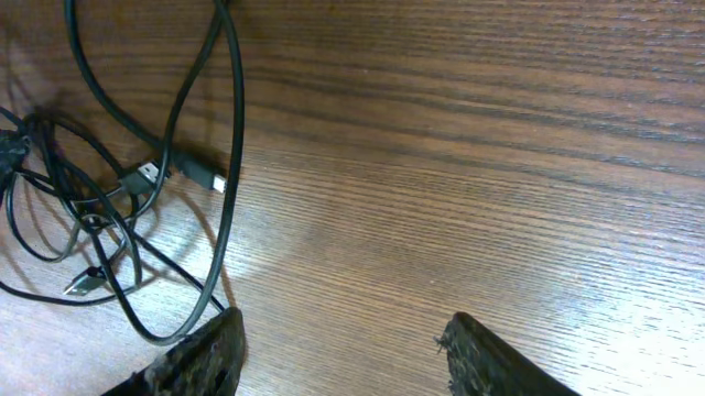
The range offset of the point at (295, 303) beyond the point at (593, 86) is 68 mm.
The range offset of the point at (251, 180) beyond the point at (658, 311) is 45 mm.
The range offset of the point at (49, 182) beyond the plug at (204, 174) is 46 mm.
